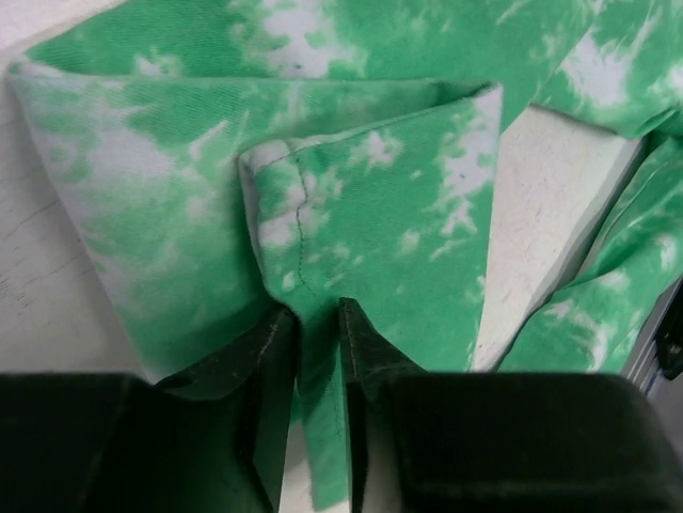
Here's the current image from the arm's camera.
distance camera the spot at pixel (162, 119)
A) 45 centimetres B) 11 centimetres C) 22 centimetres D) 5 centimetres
B)
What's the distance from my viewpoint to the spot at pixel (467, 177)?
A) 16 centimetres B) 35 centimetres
A)
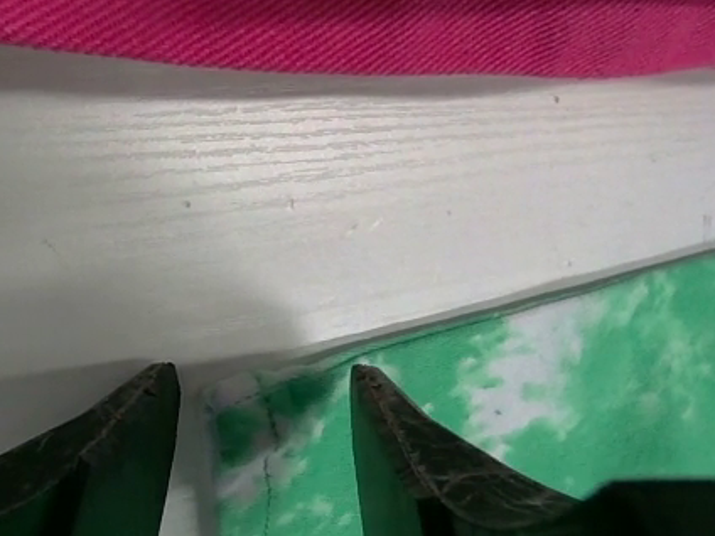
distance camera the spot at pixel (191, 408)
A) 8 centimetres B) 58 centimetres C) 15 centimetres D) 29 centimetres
C)
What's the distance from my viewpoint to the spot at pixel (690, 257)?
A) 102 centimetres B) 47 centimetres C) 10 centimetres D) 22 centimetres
D)
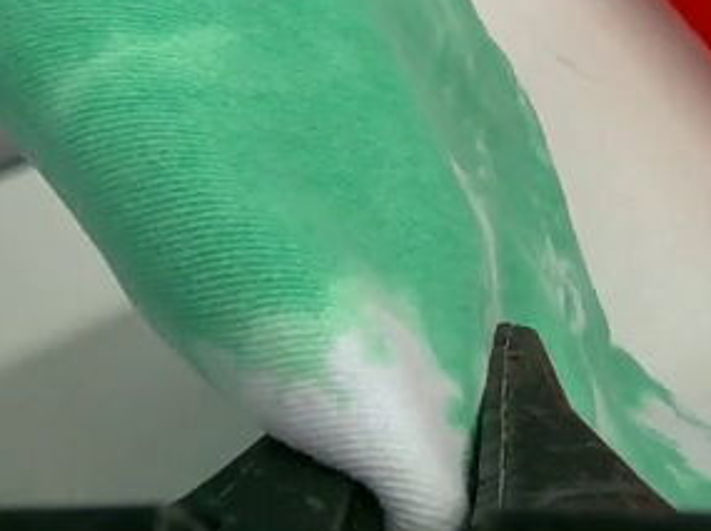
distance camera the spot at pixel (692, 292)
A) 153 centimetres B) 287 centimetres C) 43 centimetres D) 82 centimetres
C)
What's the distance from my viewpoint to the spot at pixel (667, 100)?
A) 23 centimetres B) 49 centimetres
B)
